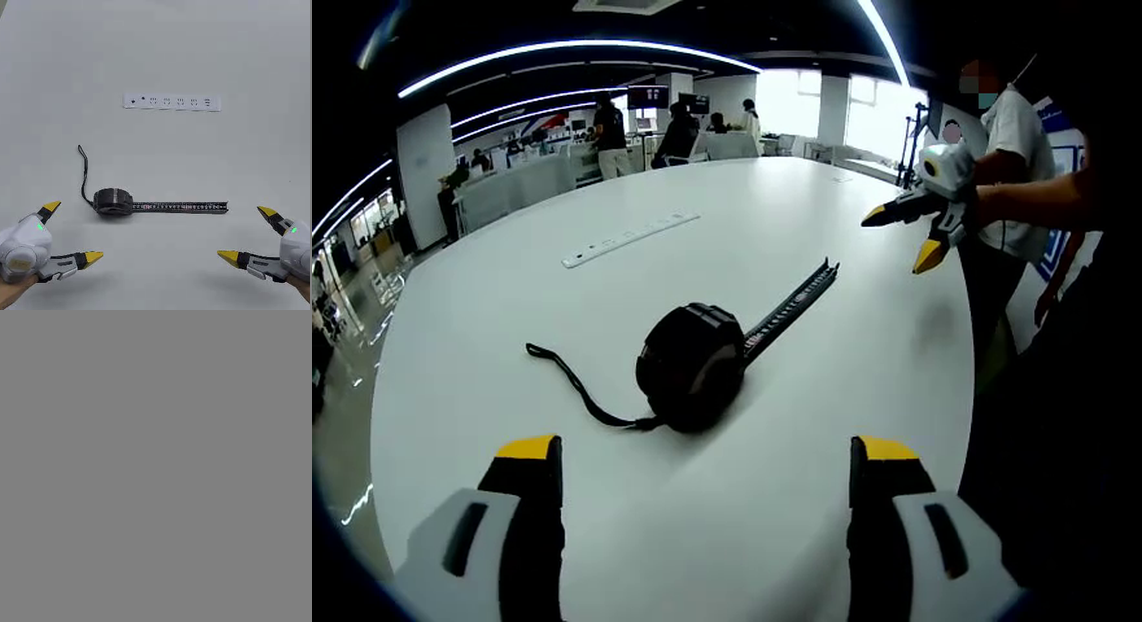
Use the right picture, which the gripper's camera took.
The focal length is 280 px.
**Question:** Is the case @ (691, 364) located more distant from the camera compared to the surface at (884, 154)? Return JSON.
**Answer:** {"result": false}

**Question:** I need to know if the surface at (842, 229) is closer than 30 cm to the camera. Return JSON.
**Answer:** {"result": false}

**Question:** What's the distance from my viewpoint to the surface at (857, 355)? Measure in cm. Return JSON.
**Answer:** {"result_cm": 26.6}

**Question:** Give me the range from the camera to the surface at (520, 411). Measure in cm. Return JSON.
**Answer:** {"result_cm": 19.3}

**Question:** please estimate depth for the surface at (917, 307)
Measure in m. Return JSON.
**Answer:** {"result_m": 0.339}

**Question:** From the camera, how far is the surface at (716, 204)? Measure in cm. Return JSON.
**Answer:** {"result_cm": 64.2}

